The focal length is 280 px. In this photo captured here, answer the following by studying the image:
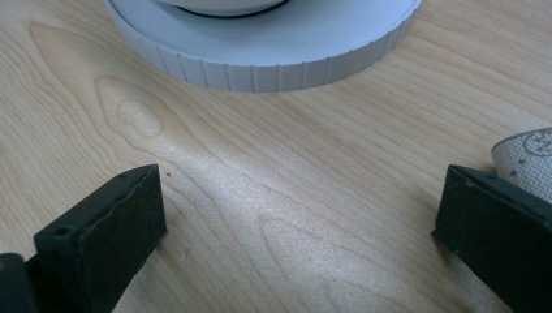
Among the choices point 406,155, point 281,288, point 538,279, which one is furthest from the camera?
point 406,155

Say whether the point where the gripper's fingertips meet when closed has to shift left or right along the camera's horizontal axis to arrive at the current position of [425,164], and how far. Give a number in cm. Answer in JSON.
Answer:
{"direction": "right", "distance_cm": 4.7}

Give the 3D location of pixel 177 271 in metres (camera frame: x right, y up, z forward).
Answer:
(-0.031, -0.037, 0.089)

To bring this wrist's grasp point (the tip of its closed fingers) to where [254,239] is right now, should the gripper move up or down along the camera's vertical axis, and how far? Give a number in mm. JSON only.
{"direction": "down", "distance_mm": 21}

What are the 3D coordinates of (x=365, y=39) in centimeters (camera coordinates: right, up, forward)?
(3.7, 4.8, 11.7)

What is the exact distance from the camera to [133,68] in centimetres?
12.9

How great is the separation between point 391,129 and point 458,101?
0.114 ft

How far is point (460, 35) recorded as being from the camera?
5.42 inches

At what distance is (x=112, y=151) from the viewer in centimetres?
10.9

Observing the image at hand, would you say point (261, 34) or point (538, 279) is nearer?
point (538, 279)

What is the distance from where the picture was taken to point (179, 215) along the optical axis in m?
0.098

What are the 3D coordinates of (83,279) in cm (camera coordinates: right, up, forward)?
(-3.8, -2.4, 5.5)

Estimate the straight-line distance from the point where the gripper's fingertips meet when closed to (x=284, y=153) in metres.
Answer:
0.010

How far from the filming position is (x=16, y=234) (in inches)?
3.73

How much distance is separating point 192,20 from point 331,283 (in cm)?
12.1

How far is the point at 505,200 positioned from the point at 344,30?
89mm

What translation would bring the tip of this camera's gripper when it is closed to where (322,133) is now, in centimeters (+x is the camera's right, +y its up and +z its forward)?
(1.0, 1.5, 0.0)

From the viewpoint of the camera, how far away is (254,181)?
0.339ft

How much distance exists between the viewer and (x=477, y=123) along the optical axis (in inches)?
4.51

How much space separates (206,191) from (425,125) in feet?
0.294

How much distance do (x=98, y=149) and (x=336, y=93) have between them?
99 mm

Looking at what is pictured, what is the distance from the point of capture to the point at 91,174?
105 mm

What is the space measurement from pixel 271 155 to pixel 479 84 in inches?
3.86

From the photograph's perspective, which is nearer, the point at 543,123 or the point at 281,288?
the point at 281,288

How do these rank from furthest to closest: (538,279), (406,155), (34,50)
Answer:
(34,50), (406,155), (538,279)

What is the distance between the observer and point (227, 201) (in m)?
0.100
